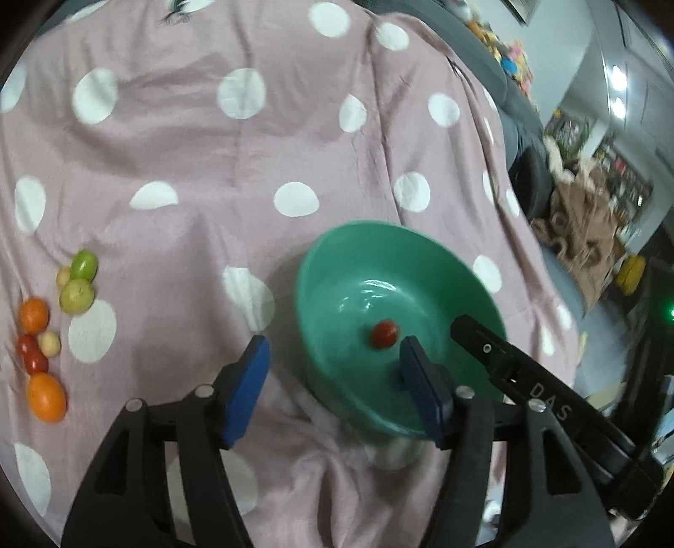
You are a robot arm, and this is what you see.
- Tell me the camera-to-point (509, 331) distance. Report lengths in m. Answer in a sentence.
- Measured from the camera, point (509, 331) is 0.335 m away.
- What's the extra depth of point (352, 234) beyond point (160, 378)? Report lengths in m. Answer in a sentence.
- Relative to the camera, point (352, 234) is deeper than point (160, 378) by 0.074 m.
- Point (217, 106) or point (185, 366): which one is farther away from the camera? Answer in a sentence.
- Between point (217, 106) and point (185, 366), the more distant from the lens is point (217, 106).
